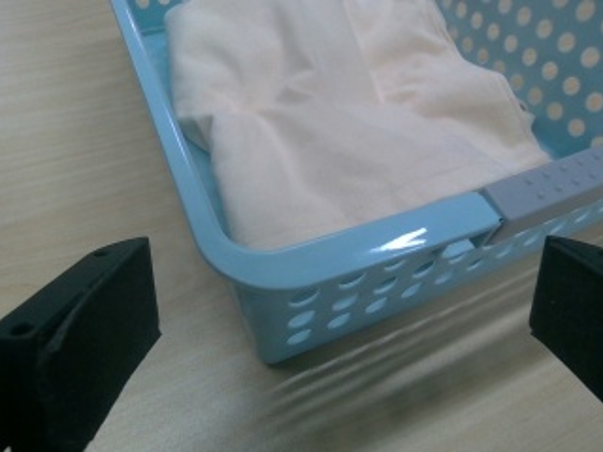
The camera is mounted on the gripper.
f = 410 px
[INFO] distance from camera to the surface at (x=276, y=428): 5.6 inches
[INFO] depth at the surface at (x=183, y=21): 9.6 inches
[INFO] camera depth of the surface at (x=430, y=287): 6.2 inches
[INFO] d(the surface at (x=183, y=21), the surface at (x=430, y=287)): 8.2 inches
[INFO] the surface at (x=134, y=196) camera distance: 8.0 inches
